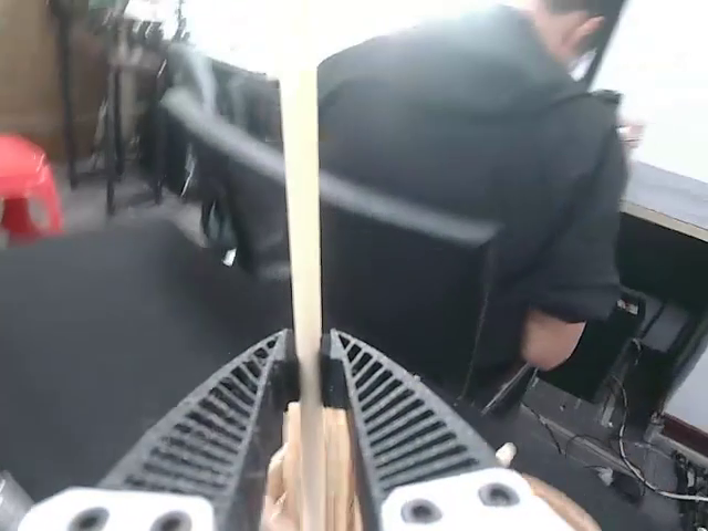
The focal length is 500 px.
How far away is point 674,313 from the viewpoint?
49.75 inches

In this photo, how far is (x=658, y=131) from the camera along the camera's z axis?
1332mm

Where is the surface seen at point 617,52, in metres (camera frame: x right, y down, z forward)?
(0.721, -0.553, 1.349)

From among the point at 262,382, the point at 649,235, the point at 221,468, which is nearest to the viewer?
the point at 221,468

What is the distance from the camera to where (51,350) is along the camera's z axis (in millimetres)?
454

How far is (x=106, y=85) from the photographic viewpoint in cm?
192.2

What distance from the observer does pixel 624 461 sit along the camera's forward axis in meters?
1.32

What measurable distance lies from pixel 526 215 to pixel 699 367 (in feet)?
4.02

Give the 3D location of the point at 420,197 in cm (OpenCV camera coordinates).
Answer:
(7.5, -6.4, 52.0)

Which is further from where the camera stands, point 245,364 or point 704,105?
point 704,105

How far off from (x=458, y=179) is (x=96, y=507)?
47.4 cm

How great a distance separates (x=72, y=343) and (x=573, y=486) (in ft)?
1.51

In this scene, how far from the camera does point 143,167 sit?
6.935 ft

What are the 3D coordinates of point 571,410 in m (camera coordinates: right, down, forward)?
(0.640, 0.436, 1.448)

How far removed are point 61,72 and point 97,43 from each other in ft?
0.58

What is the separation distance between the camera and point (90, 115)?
1.96 metres

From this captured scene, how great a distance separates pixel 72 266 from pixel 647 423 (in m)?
1.55

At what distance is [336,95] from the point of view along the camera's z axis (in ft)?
1.79

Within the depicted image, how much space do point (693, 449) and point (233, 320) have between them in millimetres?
1476

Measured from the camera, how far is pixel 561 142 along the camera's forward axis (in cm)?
48.5

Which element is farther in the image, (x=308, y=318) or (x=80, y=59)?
(x=80, y=59)

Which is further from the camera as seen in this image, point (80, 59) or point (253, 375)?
point (80, 59)

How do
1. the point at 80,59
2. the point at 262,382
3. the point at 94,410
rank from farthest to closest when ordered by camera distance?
the point at 80,59 → the point at 94,410 → the point at 262,382
